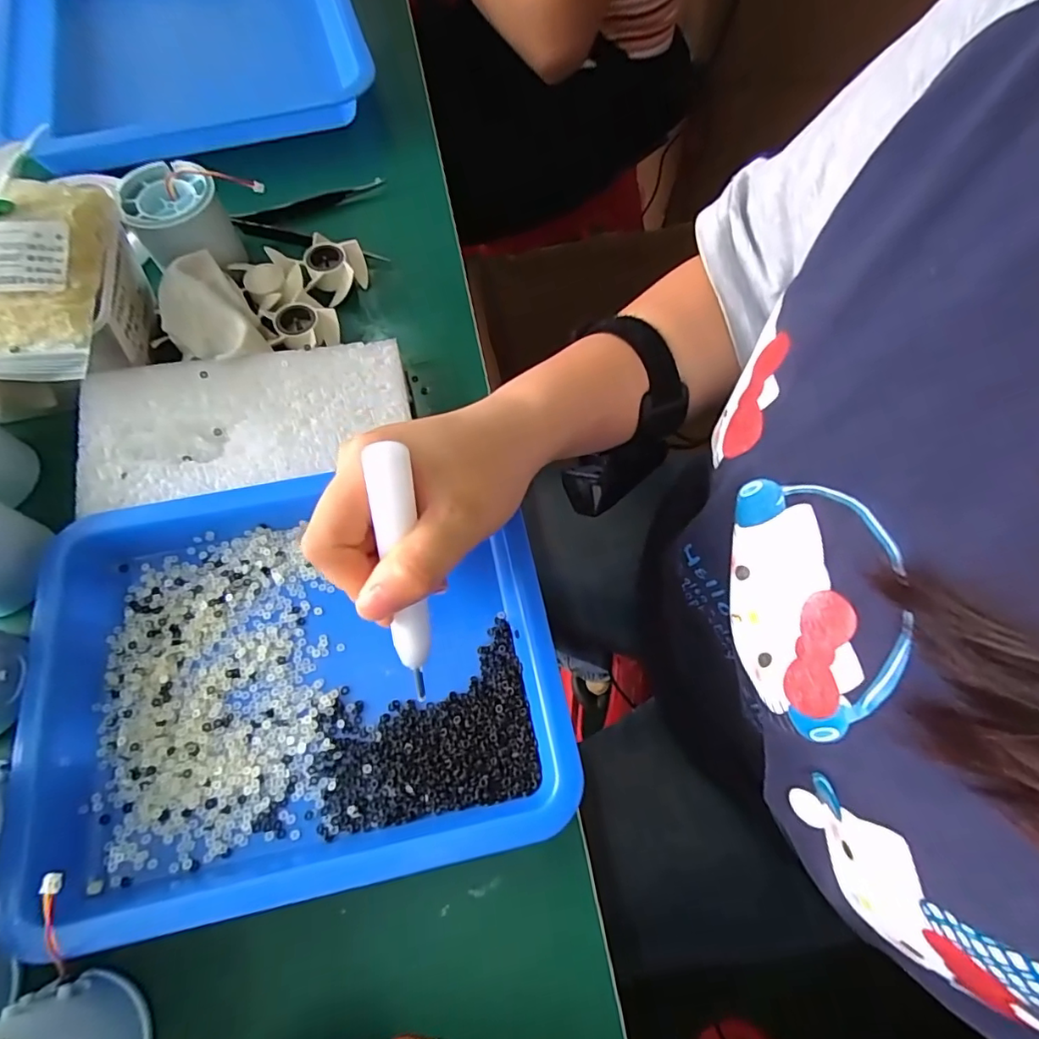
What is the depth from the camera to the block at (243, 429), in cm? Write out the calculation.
Edges: (77, 449), (407, 388)
True span parallel to the image plane ≈ 17.8 cm
Span in pixels = √((407 - 77)² + (449 - 388)²) = 336 px
Focal length ≈ 540 px
Distance from the camera = focal length · true span / span in pixels = 540 · 17.8 / 336 = 28.6 cm
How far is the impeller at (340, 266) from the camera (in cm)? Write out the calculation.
Edges: (331, 240), (331, 307)
True span parallel to the image plane ≈ 4.2 cm
Span in pixels = 307 - 240 = 67 px
Distance from the camera = focal length · true span / span in pixels = 540 · 4.2 / 67 = 33.9 cm
